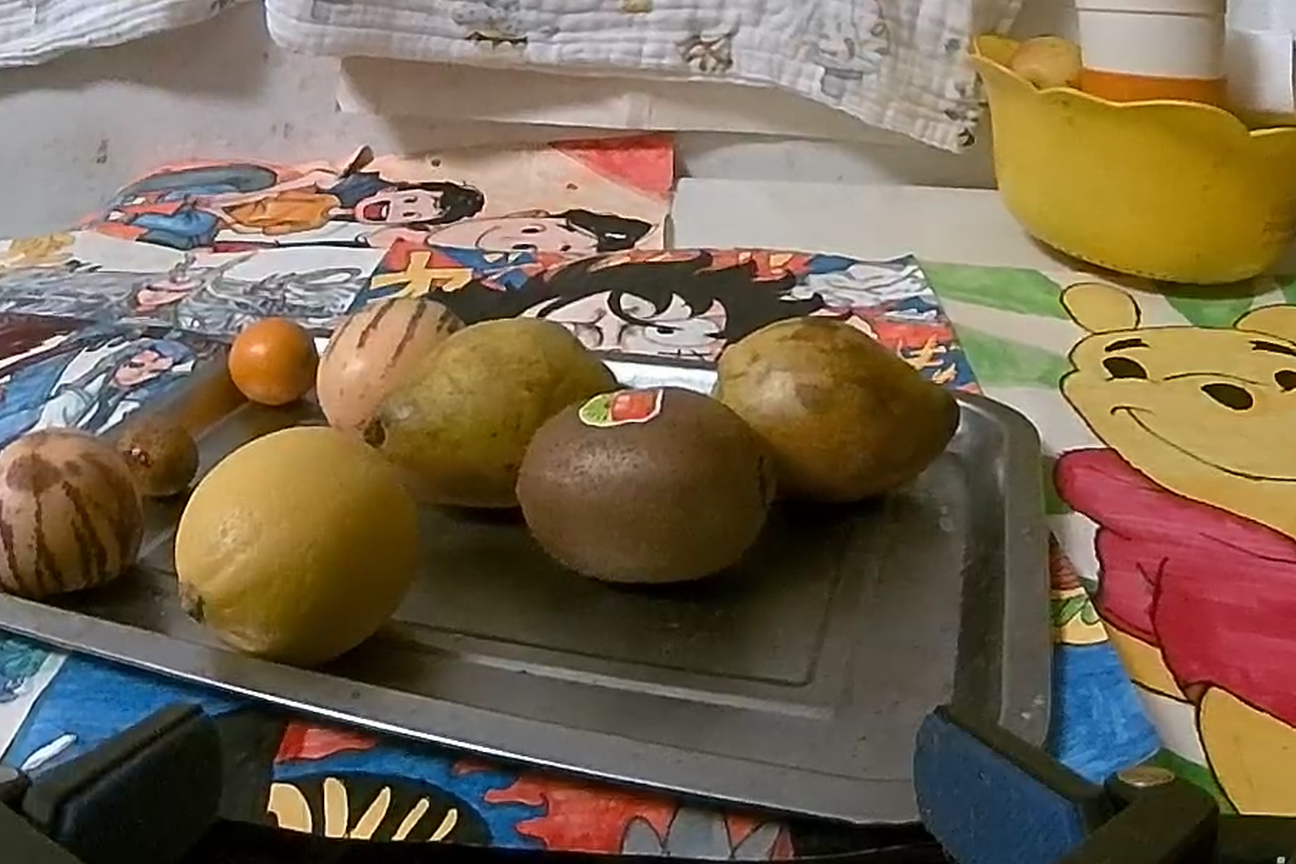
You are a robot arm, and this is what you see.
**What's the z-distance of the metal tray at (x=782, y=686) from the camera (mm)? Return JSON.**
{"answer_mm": 245}

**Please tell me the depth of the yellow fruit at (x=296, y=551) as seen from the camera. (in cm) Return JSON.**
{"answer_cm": 23.1}

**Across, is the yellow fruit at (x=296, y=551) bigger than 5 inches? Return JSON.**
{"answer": false}

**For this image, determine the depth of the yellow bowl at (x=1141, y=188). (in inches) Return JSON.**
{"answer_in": 17.2}

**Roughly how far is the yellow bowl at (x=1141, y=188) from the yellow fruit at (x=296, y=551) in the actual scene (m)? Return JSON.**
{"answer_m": 0.412}

